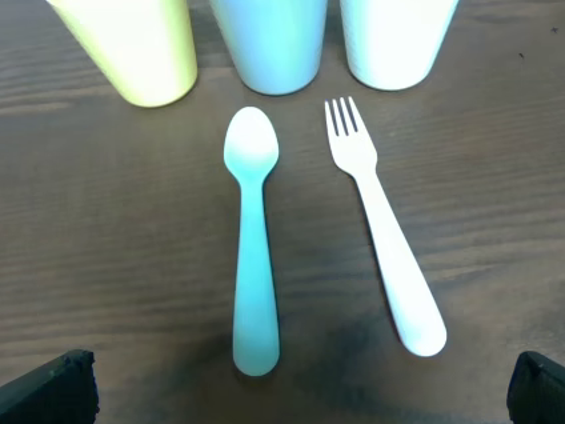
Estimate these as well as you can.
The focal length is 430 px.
How much approach distance remains between the fingertips and the spoon @ column 249, row 136? [meters] Leave out the unit.

0.191

How much approach distance remains between the fingertips and the yellow cup @ column 125, row 16? [meters] Leave out the unit.

0.181

How much approach distance remains between the fingertips and the fork @ column 419, row 322? [meters] Leave out the unit.

0.092

You're looking through the wrist camera. How would you move to aim straight at the spoon @ column 249, row 136? [meters] Leave out the unit. Count right and down as positive.

[-0.028, -0.002]

How far is the yellow cup @ column 125, row 16 displaced vertically from the end effector's aim, in the end effector frame? [meters] Leave out the unit. Use signs: + is down.

-0.070

Tell me the sideways offset of the fork @ column 419, row 322 relative to the end effector. [meters] Leave out the unit. Count right as positive.

0.059

How far across, left or right, is the yellow cup @ column 125, row 16 from the jaws? [meters] Leave out the unit. Positive means right.

-0.090

